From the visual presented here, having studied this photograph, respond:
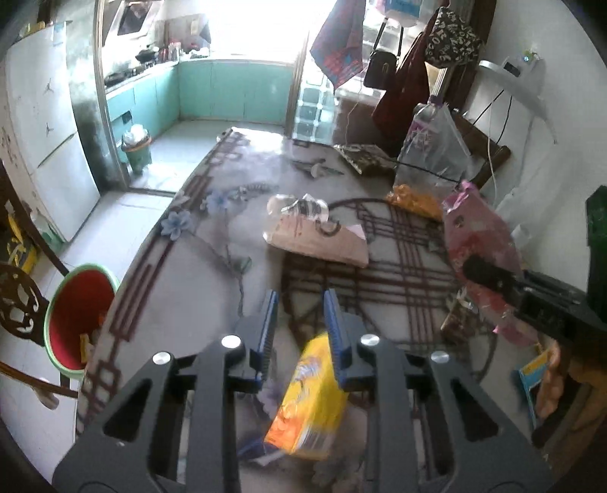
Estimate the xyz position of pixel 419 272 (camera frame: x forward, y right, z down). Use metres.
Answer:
(0.375, 0.207, 0.061)

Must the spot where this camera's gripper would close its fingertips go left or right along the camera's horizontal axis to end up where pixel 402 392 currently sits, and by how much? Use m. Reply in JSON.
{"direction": "right", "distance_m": 0.029}

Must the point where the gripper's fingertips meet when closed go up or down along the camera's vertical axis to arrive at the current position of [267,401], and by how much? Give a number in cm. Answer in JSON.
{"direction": "down", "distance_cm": 15.0}

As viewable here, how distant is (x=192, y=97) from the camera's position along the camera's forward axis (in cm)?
208.1

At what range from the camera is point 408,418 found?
43 millimetres

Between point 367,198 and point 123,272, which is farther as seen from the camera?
point 123,272

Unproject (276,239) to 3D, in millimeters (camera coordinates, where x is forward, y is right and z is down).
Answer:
(322, -35, 1)

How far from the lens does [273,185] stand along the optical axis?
46.3cm

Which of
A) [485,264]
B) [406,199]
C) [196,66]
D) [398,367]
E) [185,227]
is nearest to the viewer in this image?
[398,367]

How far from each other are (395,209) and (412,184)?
71 mm

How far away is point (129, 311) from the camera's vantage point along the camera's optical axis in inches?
9.66

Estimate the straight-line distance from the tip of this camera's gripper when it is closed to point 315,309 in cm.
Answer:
18.5

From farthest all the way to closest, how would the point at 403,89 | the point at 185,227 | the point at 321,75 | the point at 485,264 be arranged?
the point at 321,75 > the point at 403,89 > the point at 185,227 > the point at 485,264

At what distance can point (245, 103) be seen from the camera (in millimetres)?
2177

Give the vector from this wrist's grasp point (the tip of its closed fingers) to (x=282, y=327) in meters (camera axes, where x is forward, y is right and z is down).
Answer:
(0.149, -0.024, 0.079)

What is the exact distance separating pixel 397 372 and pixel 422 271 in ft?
1.21

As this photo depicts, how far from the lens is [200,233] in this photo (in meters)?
0.35

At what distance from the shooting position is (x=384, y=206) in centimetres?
48.1

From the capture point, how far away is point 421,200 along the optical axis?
1.538 ft

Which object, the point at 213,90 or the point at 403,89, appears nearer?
the point at 403,89

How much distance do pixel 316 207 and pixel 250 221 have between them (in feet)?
0.37

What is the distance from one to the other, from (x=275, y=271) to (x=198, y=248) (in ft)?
0.41

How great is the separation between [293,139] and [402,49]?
0.70 m

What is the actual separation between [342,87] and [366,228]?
0.82m

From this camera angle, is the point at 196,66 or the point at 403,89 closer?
the point at 403,89

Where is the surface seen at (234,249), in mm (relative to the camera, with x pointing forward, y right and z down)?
(346, -104, 18)

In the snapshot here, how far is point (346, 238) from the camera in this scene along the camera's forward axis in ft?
1.13
